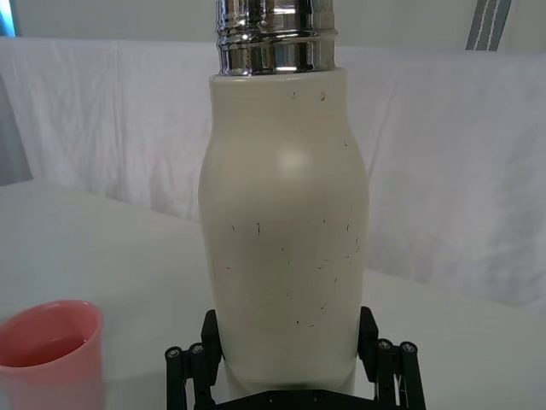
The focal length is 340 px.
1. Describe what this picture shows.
A cream bottle with a shiny metallic top stands between black gripper fingers, with a pink cup to the left on a white surface and a white cloth behind.
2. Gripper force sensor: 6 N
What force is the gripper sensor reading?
6 N
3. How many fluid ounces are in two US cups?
16 fluid ounces
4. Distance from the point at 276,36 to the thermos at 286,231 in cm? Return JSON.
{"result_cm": 6.0}
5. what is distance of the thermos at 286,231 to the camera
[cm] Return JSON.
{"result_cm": 11.0}
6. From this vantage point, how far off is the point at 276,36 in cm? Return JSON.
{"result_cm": 9.9}
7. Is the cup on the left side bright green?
No, the cup is pink.
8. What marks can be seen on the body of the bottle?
Its cream surface has small dark specks and scratches scattered over it.
